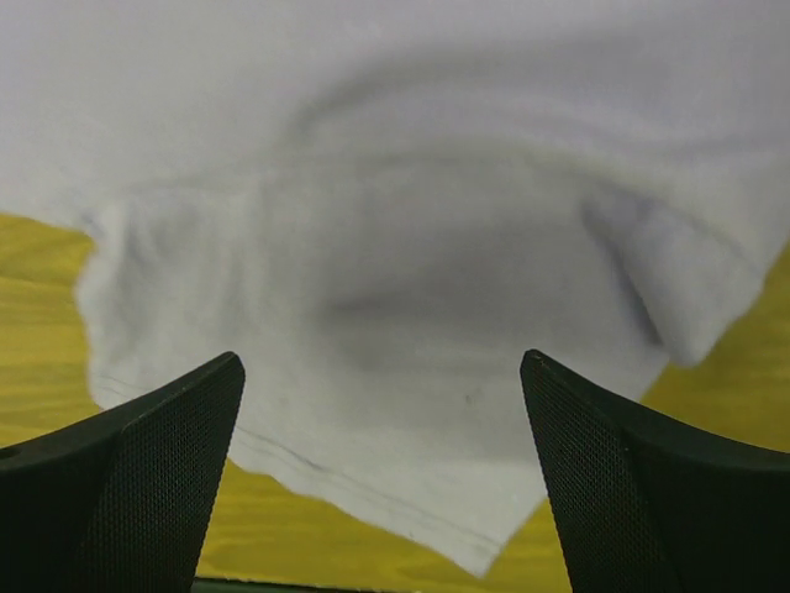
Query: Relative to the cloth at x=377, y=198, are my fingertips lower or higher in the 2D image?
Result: lower
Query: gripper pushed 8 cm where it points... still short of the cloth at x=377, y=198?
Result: no
